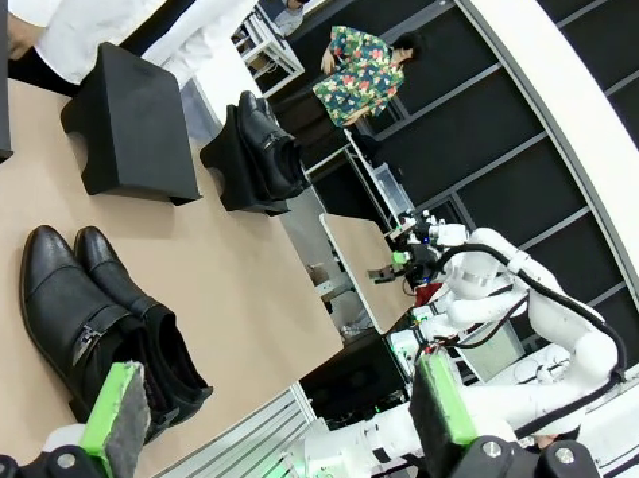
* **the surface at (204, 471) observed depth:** 0.8 m
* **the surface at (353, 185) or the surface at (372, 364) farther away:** The surface at (353, 185)
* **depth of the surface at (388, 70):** 3.0 m
